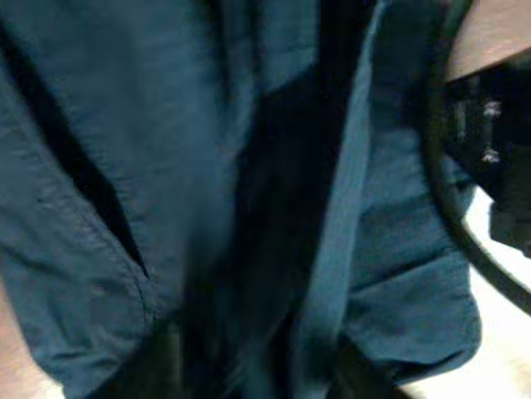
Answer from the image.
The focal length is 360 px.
In gripper-forward terms, how far away is the fabric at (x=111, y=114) from the tips? (in centimeters)
13.1 cm
how far up or down should you move the gripper, in its own frame, to line up on the fabric? (in centimeters)
2.7 cm up
Q: lateral offset of the fabric from the end effector's fingertips. (in centimeters)
7.9 cm to the left
